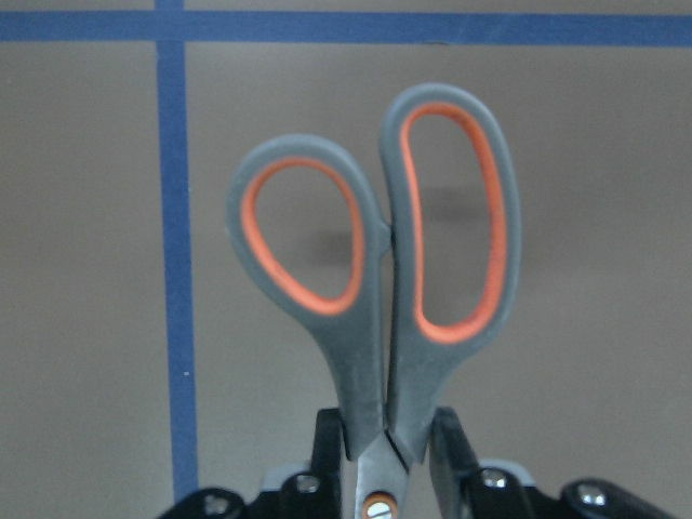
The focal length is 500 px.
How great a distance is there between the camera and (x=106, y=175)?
0.588 ft

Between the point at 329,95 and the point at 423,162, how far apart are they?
4.0cm

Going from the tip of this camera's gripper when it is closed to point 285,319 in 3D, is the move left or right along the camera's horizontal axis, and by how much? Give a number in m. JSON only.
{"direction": "left", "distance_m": 0.035}

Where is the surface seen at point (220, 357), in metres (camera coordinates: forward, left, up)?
(0.188, 0.048, -0.036)

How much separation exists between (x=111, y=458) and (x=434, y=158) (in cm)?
16.8

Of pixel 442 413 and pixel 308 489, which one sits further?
pixel 442 413

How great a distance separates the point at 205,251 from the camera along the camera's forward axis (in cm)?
18.2

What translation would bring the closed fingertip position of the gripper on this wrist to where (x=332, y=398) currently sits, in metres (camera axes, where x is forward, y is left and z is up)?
(0.029, 0.018, 0.006)

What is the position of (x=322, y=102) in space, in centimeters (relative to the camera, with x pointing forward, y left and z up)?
(17.3, 0.8, 5.5)

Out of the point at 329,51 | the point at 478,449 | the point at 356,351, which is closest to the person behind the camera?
the point at 356,351

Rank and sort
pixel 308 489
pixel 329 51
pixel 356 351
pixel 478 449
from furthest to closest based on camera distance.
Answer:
pixel 478 449 > pixel 329 51 > pixel 356 351 > pixel 308 489

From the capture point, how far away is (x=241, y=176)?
0.521 ft

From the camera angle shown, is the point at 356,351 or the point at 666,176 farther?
the point at 666,176

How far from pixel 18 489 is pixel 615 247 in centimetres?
24.8

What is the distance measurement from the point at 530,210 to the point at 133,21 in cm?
15.1

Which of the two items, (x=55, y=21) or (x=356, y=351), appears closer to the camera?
(x=356, y=351)

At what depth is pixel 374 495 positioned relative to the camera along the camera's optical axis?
0.147m

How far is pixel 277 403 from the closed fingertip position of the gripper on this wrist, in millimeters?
49

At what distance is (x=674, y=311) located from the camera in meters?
0.179

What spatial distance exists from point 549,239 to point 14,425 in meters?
0.215

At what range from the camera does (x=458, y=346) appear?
0.457 ft

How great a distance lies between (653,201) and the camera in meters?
0.174

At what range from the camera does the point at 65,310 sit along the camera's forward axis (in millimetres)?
188

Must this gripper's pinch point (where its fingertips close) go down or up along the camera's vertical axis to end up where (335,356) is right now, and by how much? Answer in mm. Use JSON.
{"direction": "up", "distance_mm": 31}

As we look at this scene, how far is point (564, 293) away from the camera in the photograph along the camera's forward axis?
0.180m

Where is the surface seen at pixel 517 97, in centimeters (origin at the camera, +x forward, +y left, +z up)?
(17.1, -5.8, 5.6)

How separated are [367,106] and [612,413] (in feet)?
0.471
